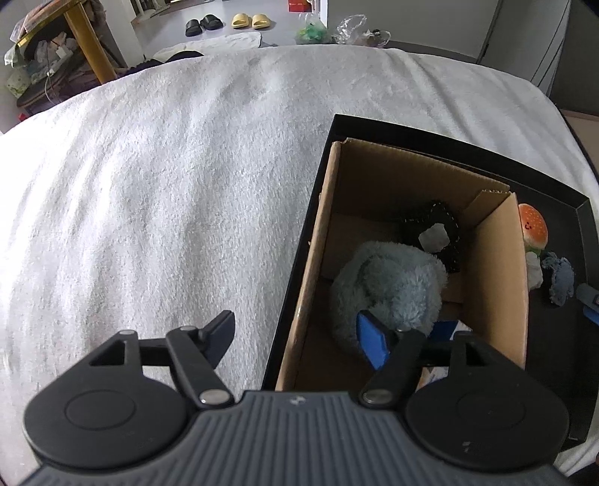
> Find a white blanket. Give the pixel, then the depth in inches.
(168, 186), 12.1 inches
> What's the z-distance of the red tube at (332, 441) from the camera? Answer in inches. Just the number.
Not in view.
